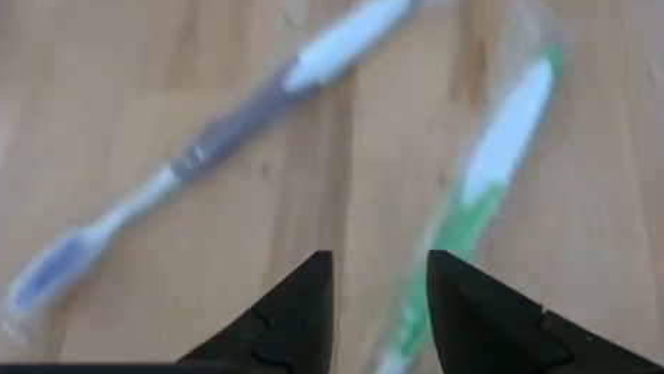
gripper line-up move for the green toothbrush at (484, 165) ... Right 1.5 inches / up 0.4 inches
TCP approach distance the green toothbrush at (484, 165) ... 2.0 inches
